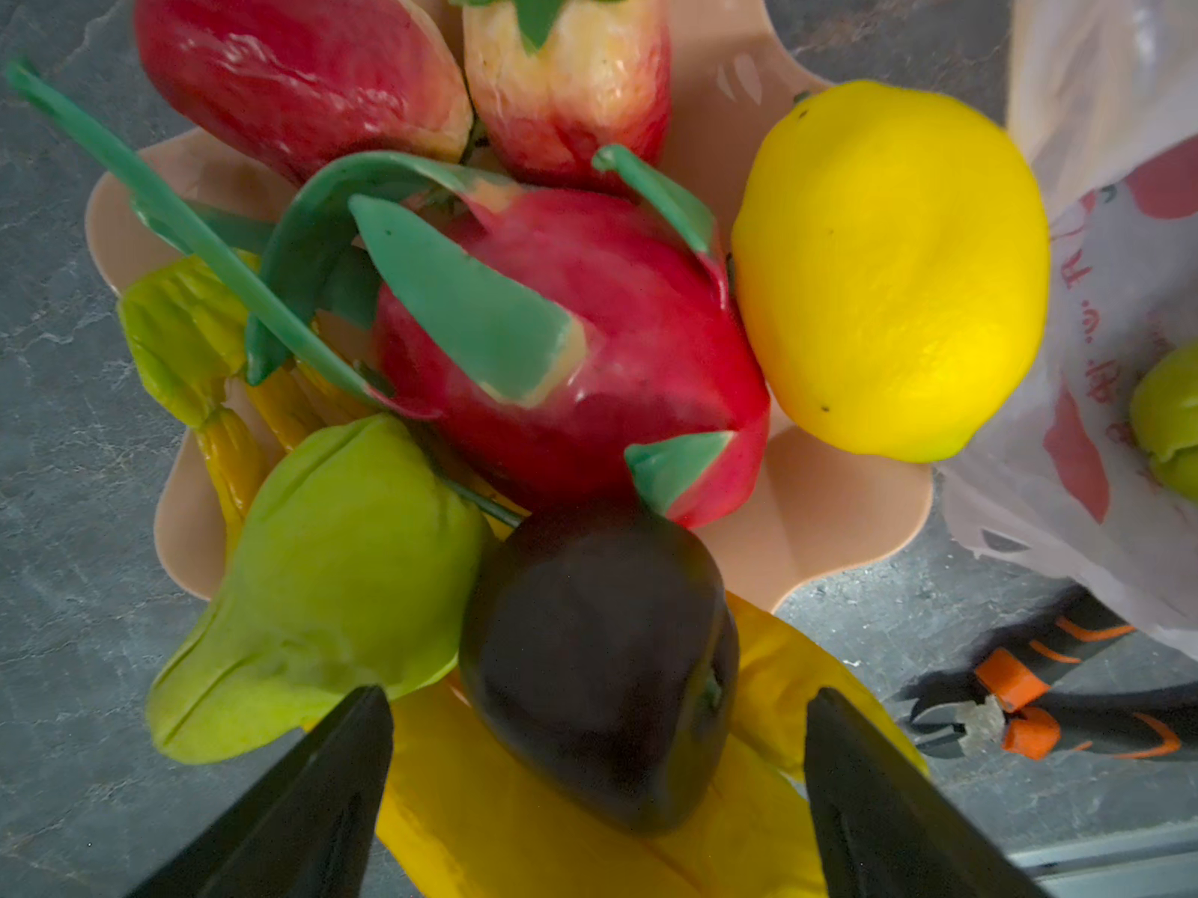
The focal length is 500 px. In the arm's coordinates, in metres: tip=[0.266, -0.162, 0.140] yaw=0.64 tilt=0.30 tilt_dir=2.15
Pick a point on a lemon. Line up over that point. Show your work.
Lemon: at (888, 238)
Going straight down, the gripper lands at: (586, 724)
Offset right in the image ≈ 0.063 m
Offset up in the image ≈ 0.086 m
Image right, in the arm's axes = (cos(yaw), sin(yaw)) = (cos(0.64), sin(0.64)) = (0.802, 0.597)
Image up, in the arm's axes = (-sin(yaw), cos(yaw)) = (-0.597, 0.802)
Move = offset right × image right + offset up × image up = 0.063 × (0.802, 0.597) + 0.086 × (-0.597, 0.802) = (-0.001, 0.107) m
Target = tip + move = (0.266, -0.162) + (-0.001, 0.107) = (0.265, -0.055) m
Length of the move = √((-0.001)² + 0.107²) = 0.107 m
Lined up before moving (within 0.02 m)? 0.107 ≥ 0.02, so no
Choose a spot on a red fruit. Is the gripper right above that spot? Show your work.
Red fruit: at (308, 79)
Going straight down, the gripper lands at: (586, 724)
Offset right in the image ≈ -0.063 m
Offset up in the image ≈ 0.122 m
Image right, in the arm's axes = (cos(yaw), sin(yaw)) = (cos(0.64), sin(0.64)) = (0.802, 0.597)
Image up, in the arm's axes = (-sin(yaw), cos(yaw)) = (-0.597, 0.802)
Move = offset right × image right + offset up × image up = -0.063 × (0.802, 0.597) + 0.122 × (-0.597, 0.802) = (-0.123, 0.060) m
Target = tip + move = (0.266, -0.162) + (-0.123, 0.060) = (0.143, -0.102) m
Length of the move = √((-0.123)² + 0.060²) = 0.137 m
Lined up (within 0.02 m)? 0.137 ≥ 0.02, so no
